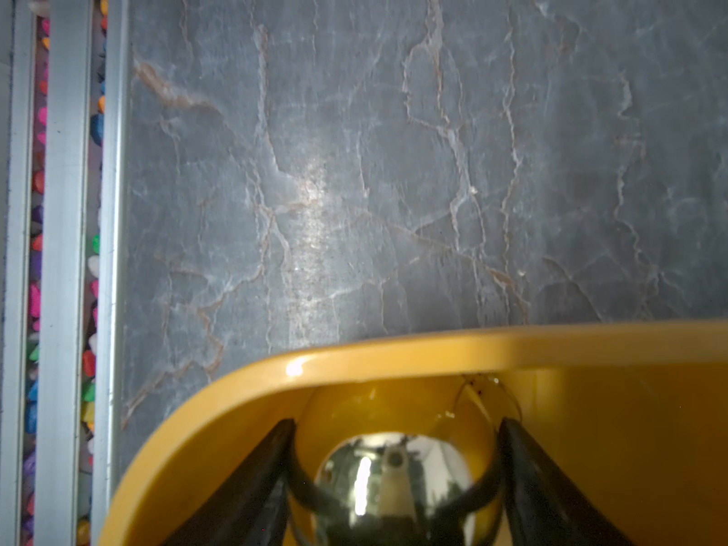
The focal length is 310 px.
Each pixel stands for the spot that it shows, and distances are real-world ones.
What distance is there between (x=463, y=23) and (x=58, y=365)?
0.225 meters

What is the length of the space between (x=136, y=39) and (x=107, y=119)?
36 mm

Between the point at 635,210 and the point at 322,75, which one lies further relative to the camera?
the point at 322,75

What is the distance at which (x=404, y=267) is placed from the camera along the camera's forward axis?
11.5 centimetres

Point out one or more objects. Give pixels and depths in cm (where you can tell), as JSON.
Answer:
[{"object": "shiny gold ball", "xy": [394, 477], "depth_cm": 6.5}, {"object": "yellow tray", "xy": [427, 348]}]

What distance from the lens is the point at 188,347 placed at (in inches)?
5.45

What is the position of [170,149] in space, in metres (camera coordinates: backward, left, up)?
(-0.141, 0.083, 0.050)

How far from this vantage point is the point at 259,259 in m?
0.130

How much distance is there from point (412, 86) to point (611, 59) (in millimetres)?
72

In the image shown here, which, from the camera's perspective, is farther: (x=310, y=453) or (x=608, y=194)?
(x=608, y=194)

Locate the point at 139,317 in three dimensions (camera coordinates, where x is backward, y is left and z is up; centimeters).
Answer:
(-14.4, 9.6, -1.8)

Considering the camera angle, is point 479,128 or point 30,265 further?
point 30,265

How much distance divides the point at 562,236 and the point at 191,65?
16.5cm

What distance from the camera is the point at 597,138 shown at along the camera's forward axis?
10.1 centimetres

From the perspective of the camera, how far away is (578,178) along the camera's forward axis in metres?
0.102

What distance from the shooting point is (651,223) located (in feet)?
0.319

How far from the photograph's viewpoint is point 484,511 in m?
0.066

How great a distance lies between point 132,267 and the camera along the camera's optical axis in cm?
14.5
